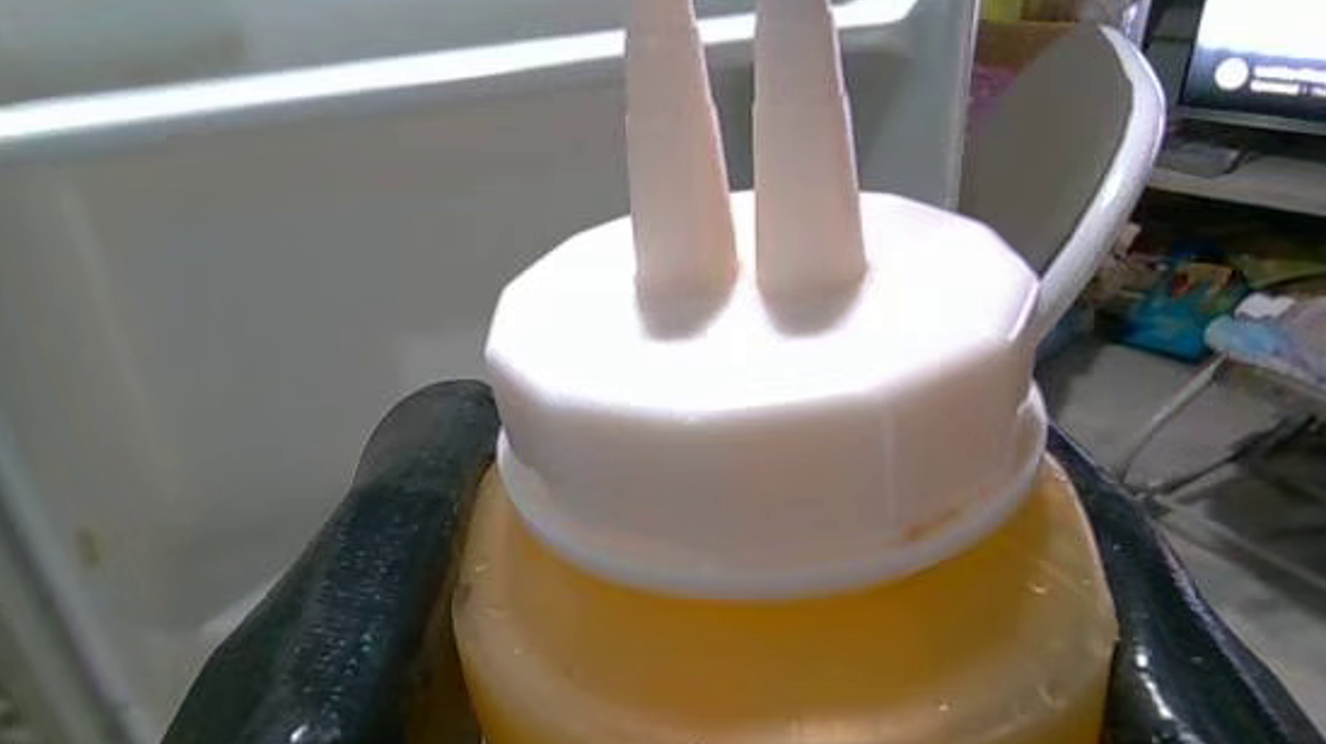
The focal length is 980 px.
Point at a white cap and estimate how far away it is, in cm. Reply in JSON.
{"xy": [766, 394], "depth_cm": 5.4}
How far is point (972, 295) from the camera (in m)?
0.061
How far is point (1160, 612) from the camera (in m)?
0.061
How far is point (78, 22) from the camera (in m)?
0.298
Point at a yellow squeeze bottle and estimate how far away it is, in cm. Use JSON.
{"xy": [783, 617], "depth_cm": 5.7}
